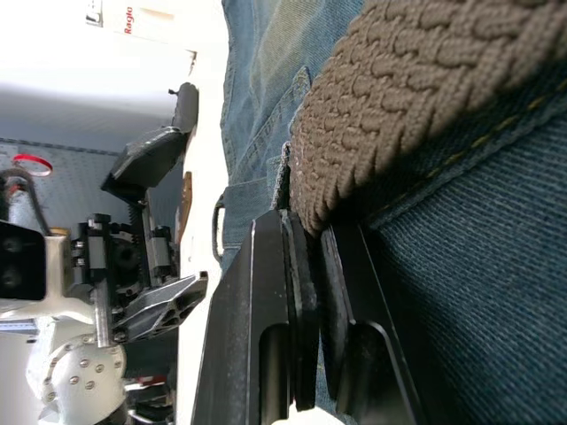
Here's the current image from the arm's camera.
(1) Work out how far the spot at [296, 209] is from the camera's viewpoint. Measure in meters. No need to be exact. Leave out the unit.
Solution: 0.09
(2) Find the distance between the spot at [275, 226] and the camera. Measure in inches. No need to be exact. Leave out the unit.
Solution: 3
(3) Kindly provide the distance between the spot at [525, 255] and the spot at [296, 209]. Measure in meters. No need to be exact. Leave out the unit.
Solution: 0.05
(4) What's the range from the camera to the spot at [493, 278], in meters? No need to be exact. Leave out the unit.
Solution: 0.07
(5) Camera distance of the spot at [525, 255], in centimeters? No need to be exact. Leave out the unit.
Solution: 6
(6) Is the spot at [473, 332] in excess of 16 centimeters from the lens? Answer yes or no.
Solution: no
